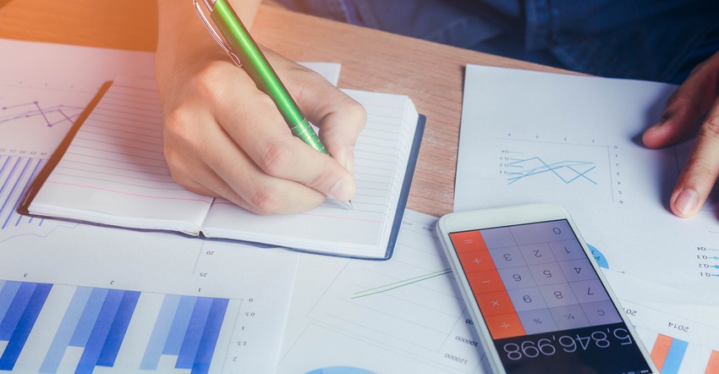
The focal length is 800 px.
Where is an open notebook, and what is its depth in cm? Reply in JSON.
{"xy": [154, 200], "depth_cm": 44.7}
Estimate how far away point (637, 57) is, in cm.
59.8
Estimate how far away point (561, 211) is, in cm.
44.5
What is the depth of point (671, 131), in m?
0.48
